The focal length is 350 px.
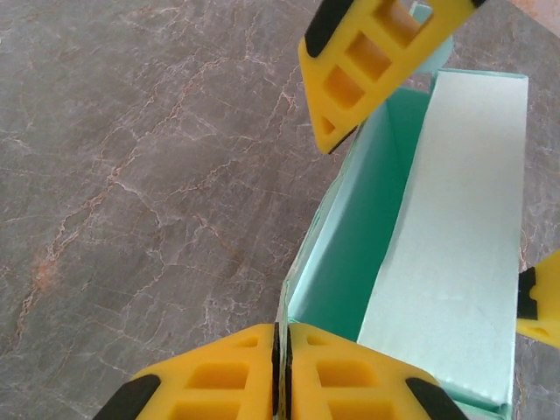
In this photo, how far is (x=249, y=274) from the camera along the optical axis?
7.89 inches

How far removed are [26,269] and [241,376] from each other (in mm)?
158

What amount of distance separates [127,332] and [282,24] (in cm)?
27.4

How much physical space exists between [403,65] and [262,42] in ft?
0.79

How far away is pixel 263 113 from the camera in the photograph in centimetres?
25.5

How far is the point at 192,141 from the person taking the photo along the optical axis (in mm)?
229

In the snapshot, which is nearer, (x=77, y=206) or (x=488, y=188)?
(x=488, y=188)

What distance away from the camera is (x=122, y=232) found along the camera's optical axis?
193mm

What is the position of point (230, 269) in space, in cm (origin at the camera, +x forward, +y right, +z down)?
(19.9, -2.6, 3.4)

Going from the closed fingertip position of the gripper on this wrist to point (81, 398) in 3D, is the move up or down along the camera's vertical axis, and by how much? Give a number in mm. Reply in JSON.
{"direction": "down", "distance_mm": 52}

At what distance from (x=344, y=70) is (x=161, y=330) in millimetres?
153

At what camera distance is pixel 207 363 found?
0.229 feet

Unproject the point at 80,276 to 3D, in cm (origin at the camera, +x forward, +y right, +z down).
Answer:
(17.8, -10.2, 3.4)

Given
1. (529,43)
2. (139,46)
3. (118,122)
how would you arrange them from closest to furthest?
(118,122), (139,46), (529,43)

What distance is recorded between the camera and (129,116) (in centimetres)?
22.6

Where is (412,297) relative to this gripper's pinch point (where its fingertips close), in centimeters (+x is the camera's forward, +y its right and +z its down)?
(0.8, 3.9, -0.9)

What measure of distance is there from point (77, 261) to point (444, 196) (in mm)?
178

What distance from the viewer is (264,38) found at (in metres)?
0.29

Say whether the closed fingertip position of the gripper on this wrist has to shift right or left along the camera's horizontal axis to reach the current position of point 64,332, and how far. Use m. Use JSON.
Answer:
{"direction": "left", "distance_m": 0.104}

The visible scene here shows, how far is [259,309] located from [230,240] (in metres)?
0.04

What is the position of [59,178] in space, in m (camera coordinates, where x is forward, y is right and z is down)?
(0.197, -0.125, -0.018)

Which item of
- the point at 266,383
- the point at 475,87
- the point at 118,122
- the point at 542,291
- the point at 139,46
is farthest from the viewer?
the point at 139,46

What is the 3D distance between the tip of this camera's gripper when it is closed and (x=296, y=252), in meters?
0.12

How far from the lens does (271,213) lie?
22.1cm

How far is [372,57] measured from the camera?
0.08m

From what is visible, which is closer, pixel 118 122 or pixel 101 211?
pixel 101 211

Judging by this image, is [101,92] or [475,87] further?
[101,92]
